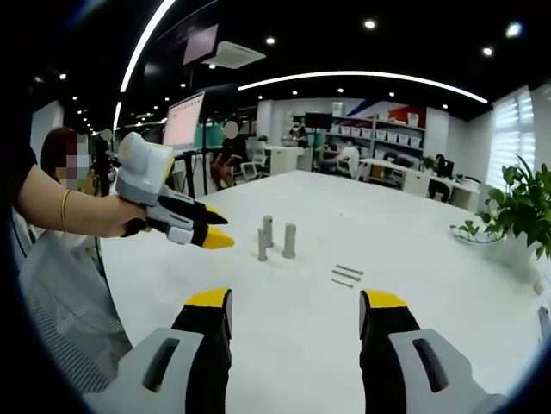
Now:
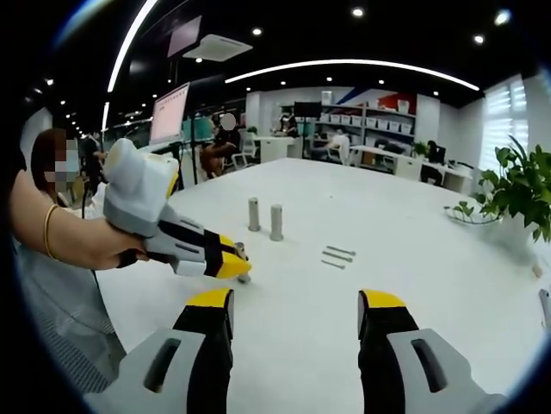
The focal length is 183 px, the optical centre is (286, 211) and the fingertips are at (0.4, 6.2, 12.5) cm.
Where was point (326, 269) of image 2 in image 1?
[335, 288]
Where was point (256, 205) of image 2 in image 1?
[271, 223]
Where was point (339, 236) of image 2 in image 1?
[348, 254]
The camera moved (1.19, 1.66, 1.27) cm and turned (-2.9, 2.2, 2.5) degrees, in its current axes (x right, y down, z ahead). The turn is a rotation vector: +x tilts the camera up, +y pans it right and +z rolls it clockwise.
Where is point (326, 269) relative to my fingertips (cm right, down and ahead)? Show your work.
Match in image 1: (335, 288)
Lens distortion: small
With the camera's turn undone = (335, 288) rotated by (2.9, -2.2, -2.5) degrees = (330, 275)
Parallax in y = 275 - 269 = 6 px, too small to triangulate
Estimated depth ≈ 26.2 cm
Right of the camera ≈ 6.0 cm
Down from the camera ≈ 8.8 cm
Offset = (right, down, depth) - fingertips = (6.0, 8.8, 26.2) - (0.4, 6.2, 12.5) = (5.6, 2.6, 13.7) cm
Between the fingers? no
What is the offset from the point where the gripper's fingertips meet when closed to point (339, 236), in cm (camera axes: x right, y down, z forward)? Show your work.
Match in image 1: (348, 254)
Lens distortion: small
With the camera's turn undone = (348, 254) rotated by (2.9, -2.2, -2.5) degrees = (341, 241)
Parallax in y = 241 - 236 = 5 px, too small to triangulate
Estimated depth ≈ 34.5 cm
Right of the camera ≈ 10.3 cm
Down from the camera ≈ 5.0 cm
Offset = (right, down, depth) - fingertips = (10.3, 5.0, 34.5) - (0.4, 6.2, 12.5) = (9.9, -1.2, 22.0) cm
Between the fingers? no
